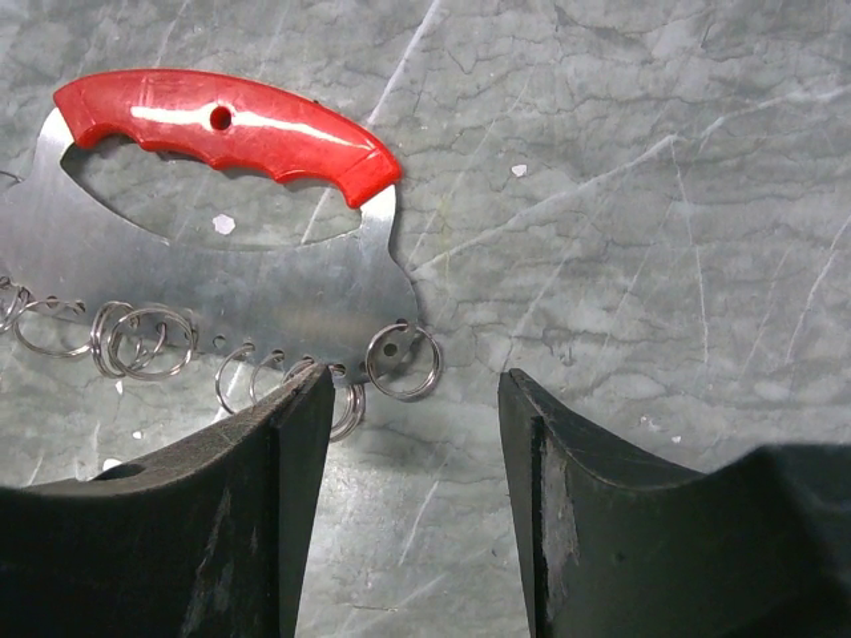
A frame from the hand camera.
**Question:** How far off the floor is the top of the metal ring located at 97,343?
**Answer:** Approx. 2.3 cm.

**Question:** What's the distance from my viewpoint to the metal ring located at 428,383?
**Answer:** Approx. 16.7 cm.

